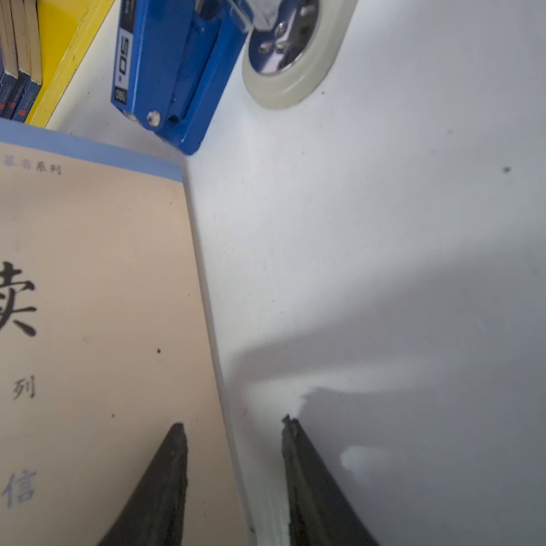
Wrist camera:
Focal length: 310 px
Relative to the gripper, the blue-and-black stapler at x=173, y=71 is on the left.
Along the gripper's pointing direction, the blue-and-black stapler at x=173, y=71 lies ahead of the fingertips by 3.4 inches.
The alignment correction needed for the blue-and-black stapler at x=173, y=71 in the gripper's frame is 1.0 inches left and 3.9 inches up.
